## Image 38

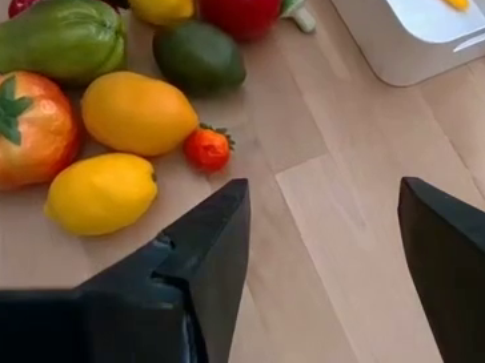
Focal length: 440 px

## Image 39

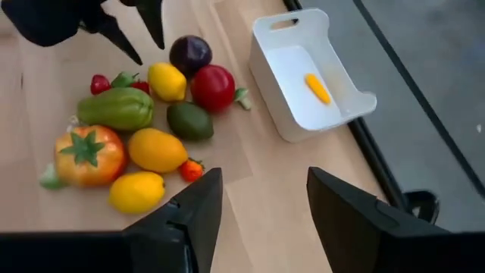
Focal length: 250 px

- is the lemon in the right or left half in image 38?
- Left
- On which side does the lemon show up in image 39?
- Left
